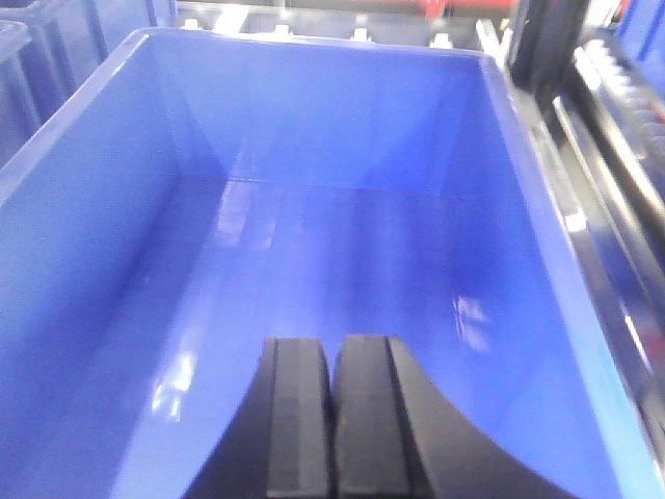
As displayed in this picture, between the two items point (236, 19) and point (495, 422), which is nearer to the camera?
point (495, 422)

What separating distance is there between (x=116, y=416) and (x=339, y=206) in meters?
0.306

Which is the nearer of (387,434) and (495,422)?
(387,434)

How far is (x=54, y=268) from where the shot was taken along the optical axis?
0.369 metres

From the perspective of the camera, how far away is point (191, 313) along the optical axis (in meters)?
0.460

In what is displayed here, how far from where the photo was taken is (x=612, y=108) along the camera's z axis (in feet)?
2.439

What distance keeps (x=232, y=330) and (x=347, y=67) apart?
28.4 centimetres

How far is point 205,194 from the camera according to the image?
0.584 m

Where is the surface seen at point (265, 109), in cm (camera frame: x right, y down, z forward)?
(-7.2, -13.3, 55.9)

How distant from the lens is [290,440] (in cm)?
7.9

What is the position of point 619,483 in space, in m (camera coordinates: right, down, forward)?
(0.114, 0.100, 0.205)

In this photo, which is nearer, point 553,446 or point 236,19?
point 553,446

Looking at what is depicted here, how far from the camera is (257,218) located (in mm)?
559

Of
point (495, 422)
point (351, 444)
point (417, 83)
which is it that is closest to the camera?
point (351, 444)

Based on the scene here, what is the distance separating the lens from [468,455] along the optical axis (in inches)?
2.92

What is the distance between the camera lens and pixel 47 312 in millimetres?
363

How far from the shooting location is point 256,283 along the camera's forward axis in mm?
490

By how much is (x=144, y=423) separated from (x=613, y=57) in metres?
0.917

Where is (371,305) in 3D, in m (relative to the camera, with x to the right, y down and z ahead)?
(0.037, 0.067, 0.474)

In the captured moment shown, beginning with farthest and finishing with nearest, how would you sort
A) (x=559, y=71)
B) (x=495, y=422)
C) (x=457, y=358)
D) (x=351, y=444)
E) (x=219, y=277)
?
(x=559, y=71) → (x=219, y=277) → (x=457, y=358) → (x=495, y=422) → (x=351, y=444)

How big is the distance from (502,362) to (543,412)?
0.237 ft

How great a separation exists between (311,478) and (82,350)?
1.293ft
